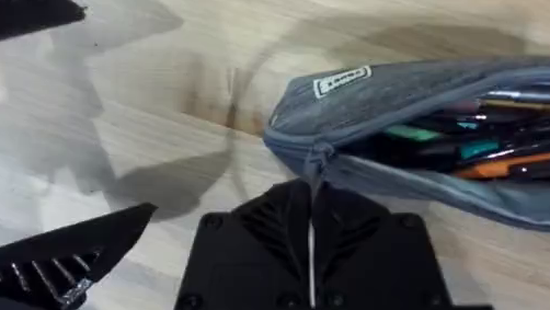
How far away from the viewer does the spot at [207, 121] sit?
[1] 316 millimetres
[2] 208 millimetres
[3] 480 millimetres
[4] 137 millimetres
1
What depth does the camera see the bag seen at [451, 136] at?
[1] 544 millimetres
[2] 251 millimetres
2
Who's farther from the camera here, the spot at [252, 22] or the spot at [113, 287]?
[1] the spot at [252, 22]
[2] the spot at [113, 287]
2
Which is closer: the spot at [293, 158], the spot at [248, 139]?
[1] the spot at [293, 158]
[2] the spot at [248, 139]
1
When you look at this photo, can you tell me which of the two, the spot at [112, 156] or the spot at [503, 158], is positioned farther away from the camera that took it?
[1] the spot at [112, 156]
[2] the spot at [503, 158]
1
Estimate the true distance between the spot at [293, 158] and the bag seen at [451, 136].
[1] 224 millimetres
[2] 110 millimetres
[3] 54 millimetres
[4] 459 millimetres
2
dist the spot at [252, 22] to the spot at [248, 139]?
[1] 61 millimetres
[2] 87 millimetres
2
